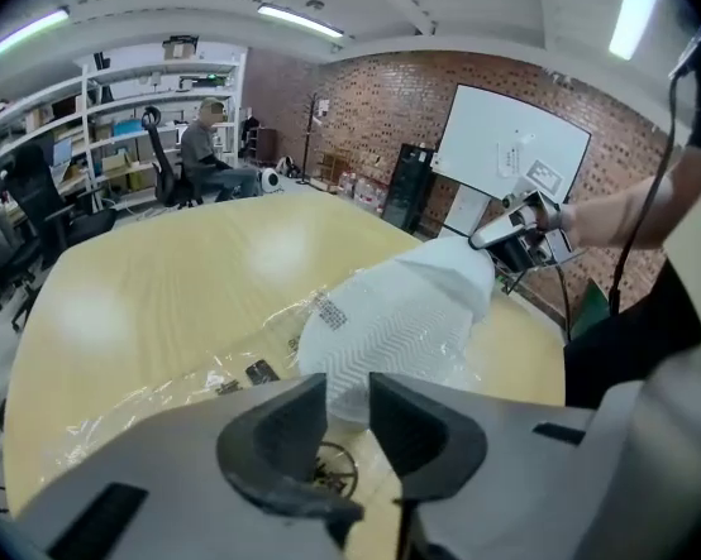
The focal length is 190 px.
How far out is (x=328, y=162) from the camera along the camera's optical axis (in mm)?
3060

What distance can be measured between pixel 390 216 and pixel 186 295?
2433mm

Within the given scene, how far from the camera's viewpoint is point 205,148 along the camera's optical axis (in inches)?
44.83

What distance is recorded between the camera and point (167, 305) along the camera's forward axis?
13.3 cm

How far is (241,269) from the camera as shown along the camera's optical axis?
0.628 ft

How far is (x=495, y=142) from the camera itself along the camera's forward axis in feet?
3.778

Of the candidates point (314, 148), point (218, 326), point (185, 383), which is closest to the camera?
point (185, 383)

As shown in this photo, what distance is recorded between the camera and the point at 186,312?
5.28 inches

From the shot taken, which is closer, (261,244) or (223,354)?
(223,354)

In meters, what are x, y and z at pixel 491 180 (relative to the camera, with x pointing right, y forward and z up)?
(1.195, 1.303, 0.845)

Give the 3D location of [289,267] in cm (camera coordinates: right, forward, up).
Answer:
(-7.0, 21.1, 1.5)

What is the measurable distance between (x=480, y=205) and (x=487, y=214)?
31.9 centimetres

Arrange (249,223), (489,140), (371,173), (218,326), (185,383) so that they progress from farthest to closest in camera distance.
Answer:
(371,173), (489,140), (249,223), (218,326), (185,383)

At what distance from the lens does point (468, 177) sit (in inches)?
55.66

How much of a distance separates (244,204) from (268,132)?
5.411 metres

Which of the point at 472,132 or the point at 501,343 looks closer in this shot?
the point at 501,343

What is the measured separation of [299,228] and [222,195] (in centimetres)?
212.4

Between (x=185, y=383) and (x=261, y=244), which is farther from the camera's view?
(x=261, y=244)

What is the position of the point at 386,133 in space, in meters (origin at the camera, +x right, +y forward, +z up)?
(0.531, 2.339, 2.115)

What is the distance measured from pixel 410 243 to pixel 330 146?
3.699m

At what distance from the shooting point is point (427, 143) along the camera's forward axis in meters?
2.038

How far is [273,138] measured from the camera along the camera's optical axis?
4059mm

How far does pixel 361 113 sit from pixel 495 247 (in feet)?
11.190
